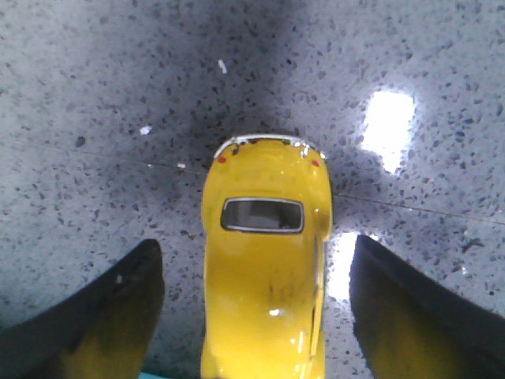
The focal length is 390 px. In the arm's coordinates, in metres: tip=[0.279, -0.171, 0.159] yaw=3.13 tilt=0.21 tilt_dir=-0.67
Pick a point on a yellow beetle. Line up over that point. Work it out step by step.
Yellow beetle: pixel (267, 200)
Spot straight below the gripper: (251, 284)
Error right in the picture: about 0.002 m
Error up in the picture: about 0.022 m
Picture right, in the arm's axes = (cos(yaw), sin(yaw)) = (cos(3.13), sin(3.13)) = (-1.000, 0.012)
Picture up, in the arm's axes = (-sin(yaw), cos(yaw)) = (-0.012, -1.000)
Move = error right * picture right + error up * picture up = 0.002 * (-1.000, 0.012) + 0.022 * (-0.012, -1.000) = (-0.002, -0.022) m
New position = tip + move = (0.279, -0.171) + (-0.002, -0.022) = (0.277, -0.193) m
Distance to move = sqrt((-0.002)^2 + (-0.022)^2) = 0.022 m
Already lined up (within 0.02 m)? 0.022 >= 0.02, so no
